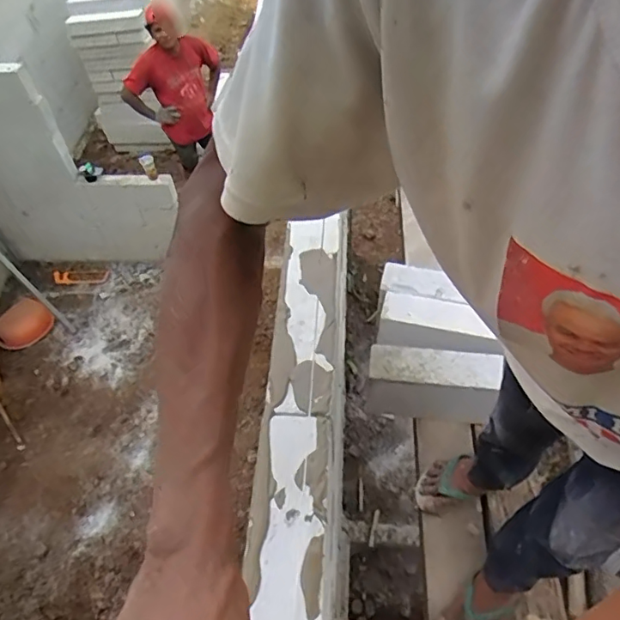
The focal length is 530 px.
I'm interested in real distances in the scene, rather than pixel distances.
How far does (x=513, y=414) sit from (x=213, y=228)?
652mm

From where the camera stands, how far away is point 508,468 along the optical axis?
4.043ft

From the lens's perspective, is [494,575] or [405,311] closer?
[494,575]

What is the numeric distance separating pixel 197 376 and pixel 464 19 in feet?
0.886

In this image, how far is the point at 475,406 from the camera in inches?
57.38

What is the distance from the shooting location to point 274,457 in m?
0.734

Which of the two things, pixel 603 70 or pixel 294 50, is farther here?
pixel 294 50

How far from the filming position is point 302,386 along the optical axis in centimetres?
80.4

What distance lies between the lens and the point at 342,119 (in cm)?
31.0

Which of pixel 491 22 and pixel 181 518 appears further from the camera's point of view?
pixel 181 518

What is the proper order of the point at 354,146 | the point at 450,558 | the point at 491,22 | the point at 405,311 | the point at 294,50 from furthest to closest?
the point at 405,311
the point at 450,558
the point at 354,146
the point at 294,50
the point at 491,22

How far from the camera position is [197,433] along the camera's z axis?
36.9cm

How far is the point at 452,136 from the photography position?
0.879 ft

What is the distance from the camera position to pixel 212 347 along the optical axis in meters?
0.381

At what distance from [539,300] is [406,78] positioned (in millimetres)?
140

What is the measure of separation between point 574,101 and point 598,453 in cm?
34.0

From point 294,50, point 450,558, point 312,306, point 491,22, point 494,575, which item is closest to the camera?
point 491,22

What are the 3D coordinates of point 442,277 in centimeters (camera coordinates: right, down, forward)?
(38.4, -9.3, 153.5)

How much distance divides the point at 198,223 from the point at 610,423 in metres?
0.330

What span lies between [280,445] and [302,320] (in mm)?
217

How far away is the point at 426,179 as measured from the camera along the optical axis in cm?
30.0

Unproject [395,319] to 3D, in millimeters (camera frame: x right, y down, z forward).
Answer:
(231, 24, 1435)

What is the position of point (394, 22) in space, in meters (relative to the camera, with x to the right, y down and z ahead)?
(0.039, -0.133, 0.246)
